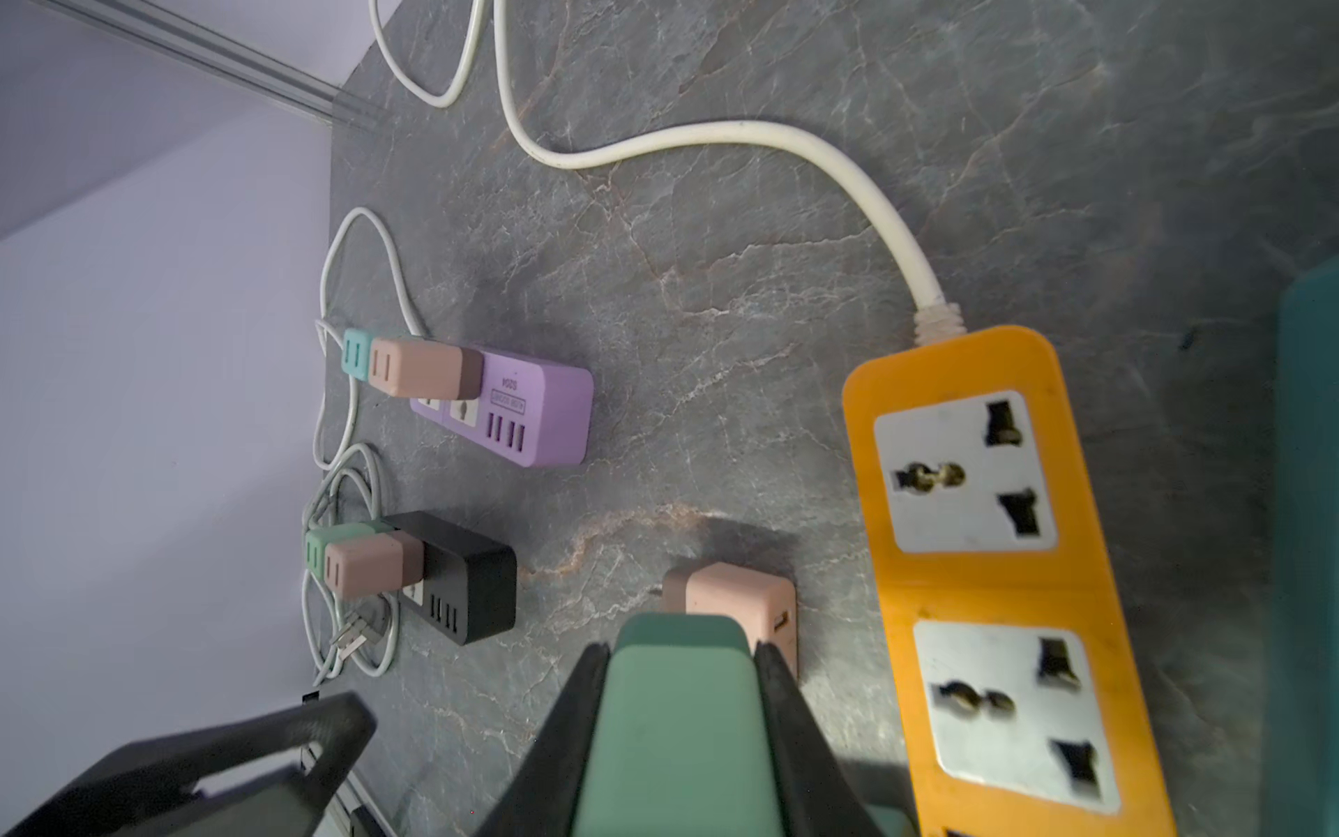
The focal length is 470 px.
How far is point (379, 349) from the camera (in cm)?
24.5
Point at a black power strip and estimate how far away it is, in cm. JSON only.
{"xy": [462, 600], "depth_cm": 27.4}
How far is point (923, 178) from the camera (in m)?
0.150
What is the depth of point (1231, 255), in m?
0.107
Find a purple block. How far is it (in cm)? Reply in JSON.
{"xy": [532, 420], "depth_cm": 23.2}
